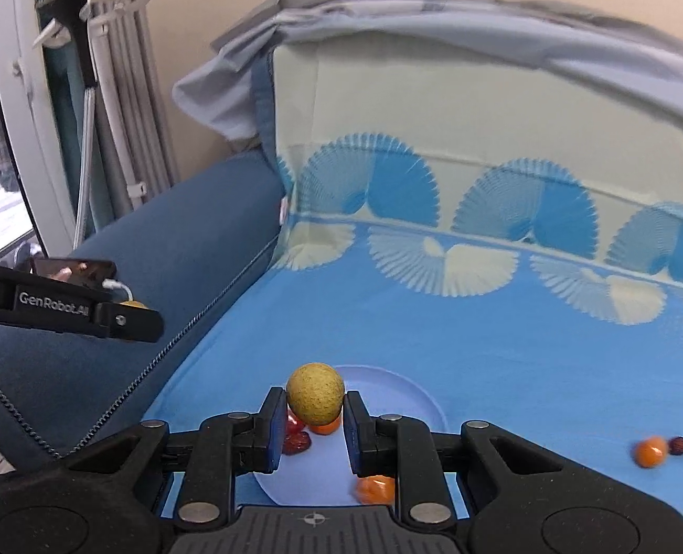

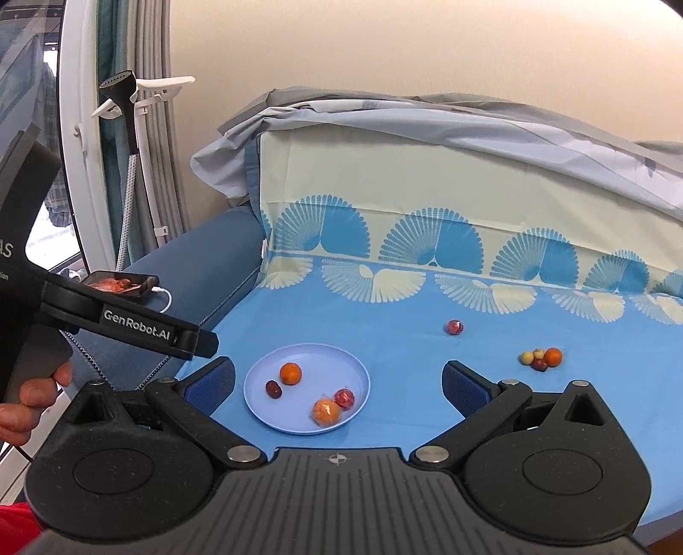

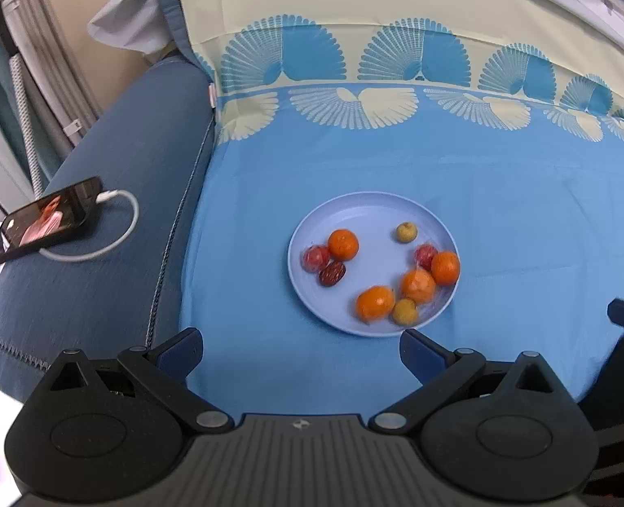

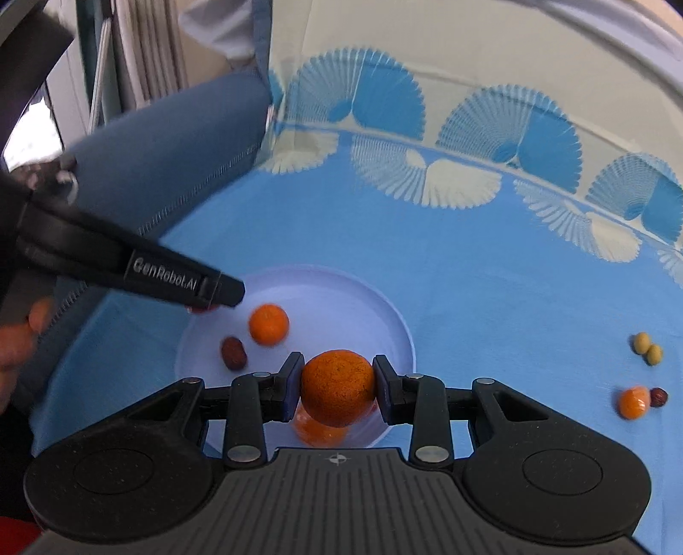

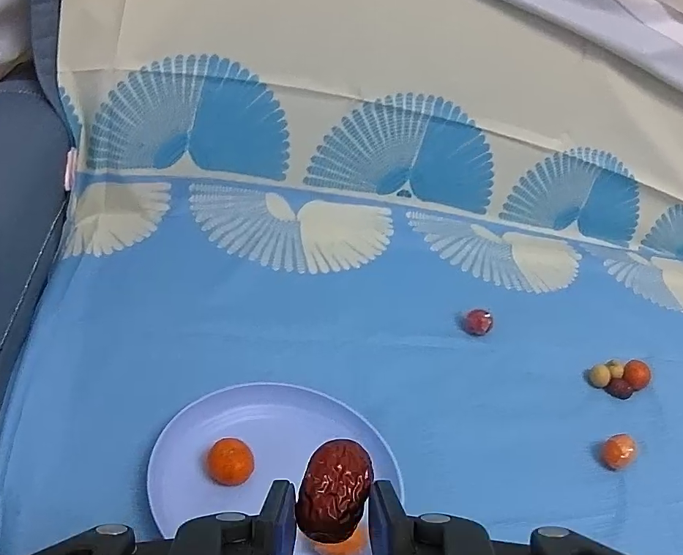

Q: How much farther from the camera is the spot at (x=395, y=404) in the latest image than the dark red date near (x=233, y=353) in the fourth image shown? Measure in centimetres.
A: 25.3 centimetres.
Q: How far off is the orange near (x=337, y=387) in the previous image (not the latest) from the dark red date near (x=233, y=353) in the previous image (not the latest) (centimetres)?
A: Around 16.6 centimetres.
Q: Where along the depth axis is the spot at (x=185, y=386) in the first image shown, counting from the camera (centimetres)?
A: Around 43.6 centimetres.
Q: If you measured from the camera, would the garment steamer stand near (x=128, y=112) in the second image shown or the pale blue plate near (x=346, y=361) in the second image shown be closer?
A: The pale blue plate.
